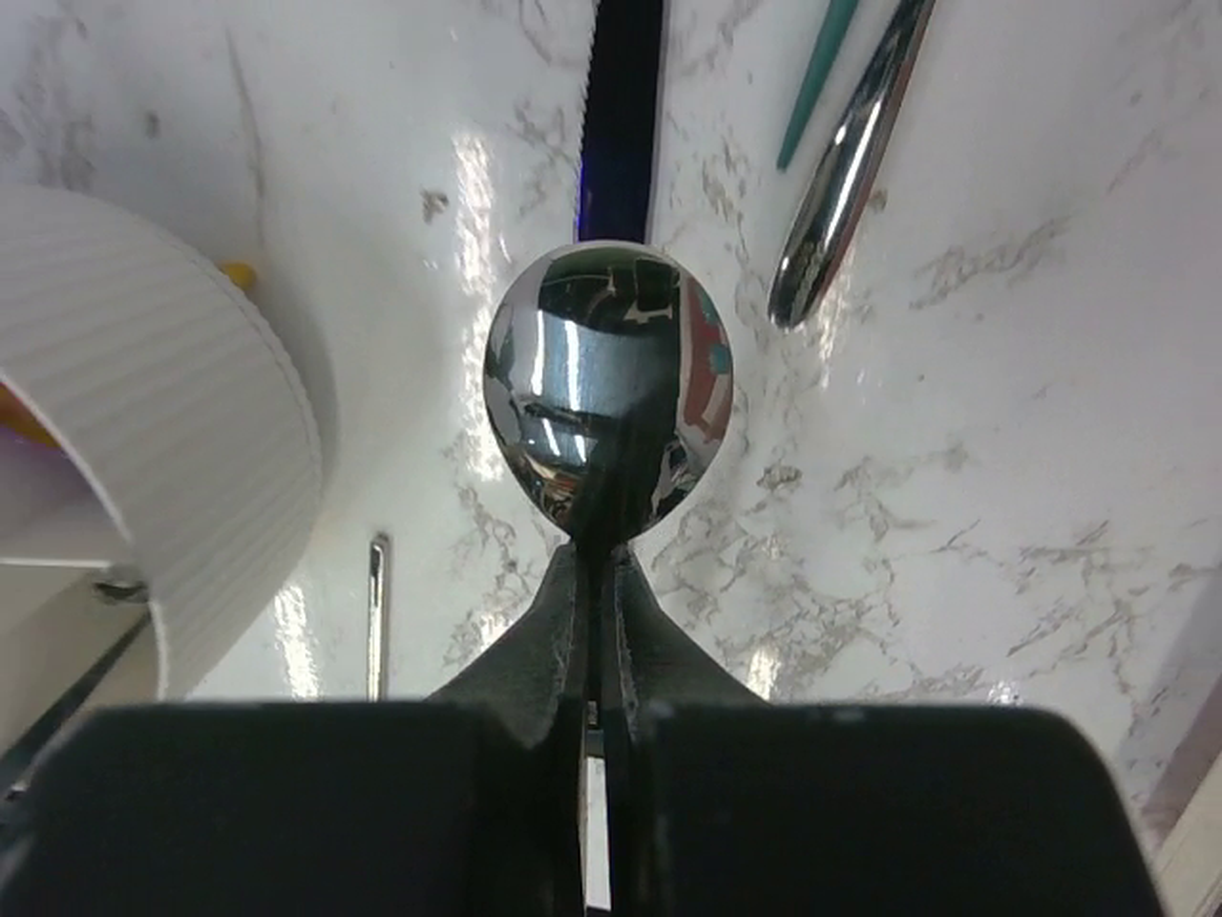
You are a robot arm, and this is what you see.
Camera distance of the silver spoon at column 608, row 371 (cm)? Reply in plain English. Judging by eye, the silver spoon at column 608, row 371 is 11.9 cm from the camera.
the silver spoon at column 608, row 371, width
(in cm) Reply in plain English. The estimated width of the silver spoon at column 608, row 371 is 4.3 cm.
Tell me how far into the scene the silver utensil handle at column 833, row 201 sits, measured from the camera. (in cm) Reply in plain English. The picture puts the silver utensil handle at column 833, row 201 at a depth of 18.8 cm.
